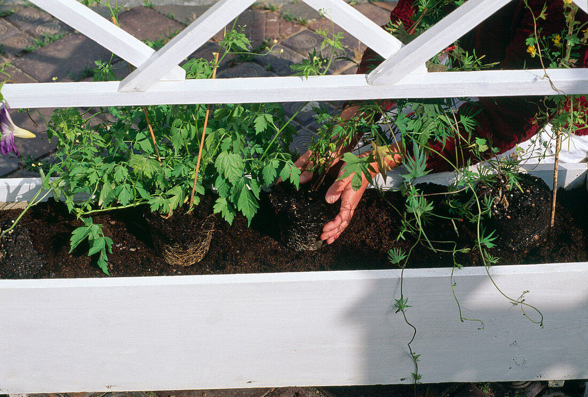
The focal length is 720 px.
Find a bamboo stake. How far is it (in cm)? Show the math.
Pixel: (202, 138)
Edge pixels: (190, 207), (217, 52)
Size in the image = sqrt((217 - 190)^2 + (207 - 52)^2) = 157 px
Physical size ≈ 34.1 cm
Depth = focal length * physical size / size in the image = 720 * 34.1 / 157 = 156.4 cm
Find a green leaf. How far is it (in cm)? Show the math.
Pixel: (246, 201)
Edge pixels: (240, 181), (250, 223)
Size in the image = sqrt((250 - 240)^2 + (223 - 181)^2) = 43 px
Physical size ≈ 10.0 cm
Depth = focal length * physical size / size in the image = 720 * 10.0 / 43 = 167.4 cm
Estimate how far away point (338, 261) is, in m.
1.783
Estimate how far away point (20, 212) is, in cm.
185.0
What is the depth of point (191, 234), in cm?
170.4
